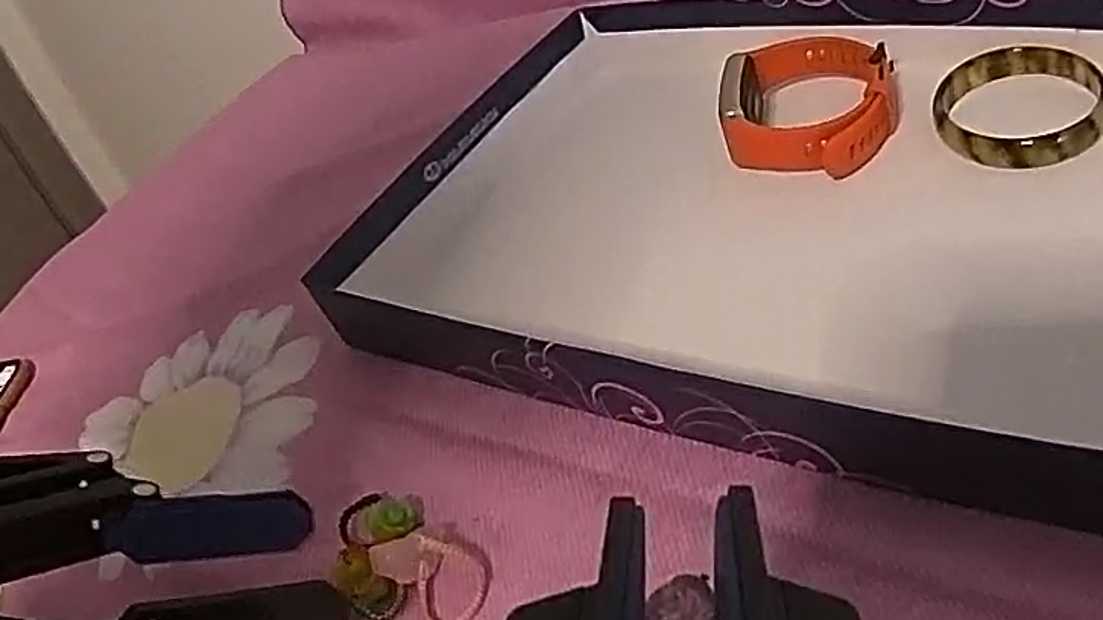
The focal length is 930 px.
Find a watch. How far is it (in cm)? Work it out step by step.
Position in the image: (839, 145)
Edges: (719, 107), (898, 107)
Span in the image = 898 - 719 = 179 px
True span: about 6.0 cm
Distance from the camera = focal length * true span / span in the image = 930 * 6.0 / 179 = 31.2 cm
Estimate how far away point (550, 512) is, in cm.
24.2
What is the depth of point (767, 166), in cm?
31.0
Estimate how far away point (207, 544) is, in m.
0.23
